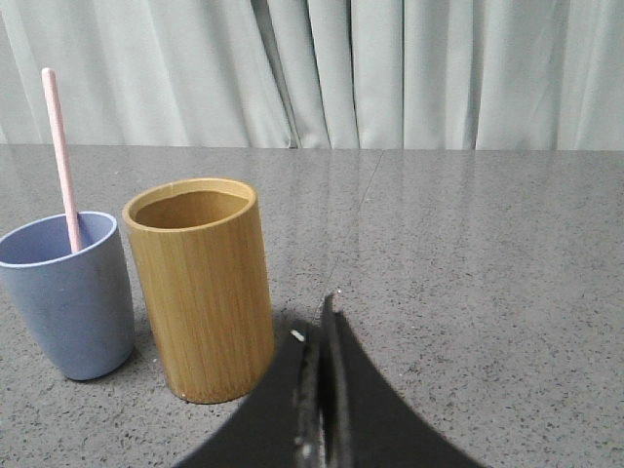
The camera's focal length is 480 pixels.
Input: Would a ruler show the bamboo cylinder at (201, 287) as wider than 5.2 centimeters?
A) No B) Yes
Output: B) Yes
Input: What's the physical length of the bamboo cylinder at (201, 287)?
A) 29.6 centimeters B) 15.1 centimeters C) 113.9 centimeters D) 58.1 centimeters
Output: B) 15.1 centimeters
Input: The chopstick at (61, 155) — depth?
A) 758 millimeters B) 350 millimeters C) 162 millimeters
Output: B) 350 millimeters
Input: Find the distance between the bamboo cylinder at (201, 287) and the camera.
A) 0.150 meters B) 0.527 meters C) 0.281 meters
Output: C) 0.281 meters
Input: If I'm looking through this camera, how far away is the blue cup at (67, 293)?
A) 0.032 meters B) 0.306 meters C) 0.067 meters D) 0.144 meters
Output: B) 0.306 meters
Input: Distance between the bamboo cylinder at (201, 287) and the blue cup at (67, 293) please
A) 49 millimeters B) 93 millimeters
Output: B) 93 millimeters
